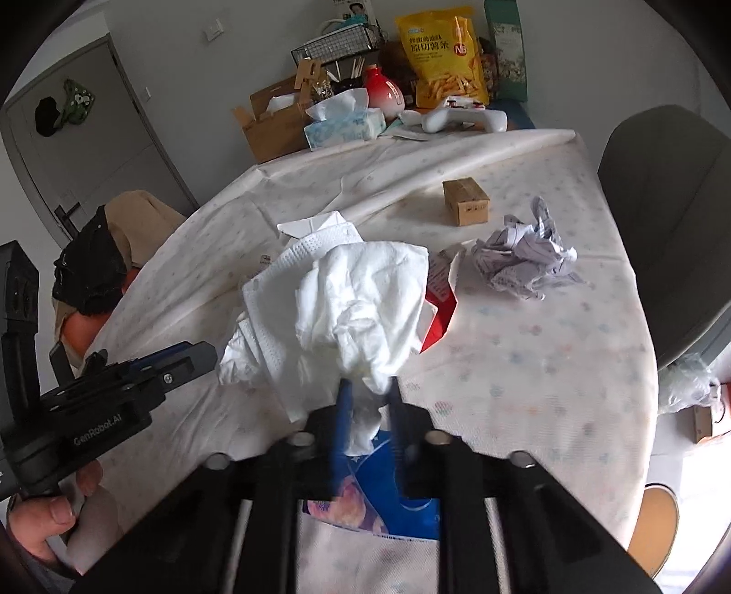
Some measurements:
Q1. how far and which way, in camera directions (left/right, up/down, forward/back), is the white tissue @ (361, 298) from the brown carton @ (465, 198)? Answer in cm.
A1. left by 8.8 centimeters; down by 9.1 centimeters; back by 8.7 centimeters

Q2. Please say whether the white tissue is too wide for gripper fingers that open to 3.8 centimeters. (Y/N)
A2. Y

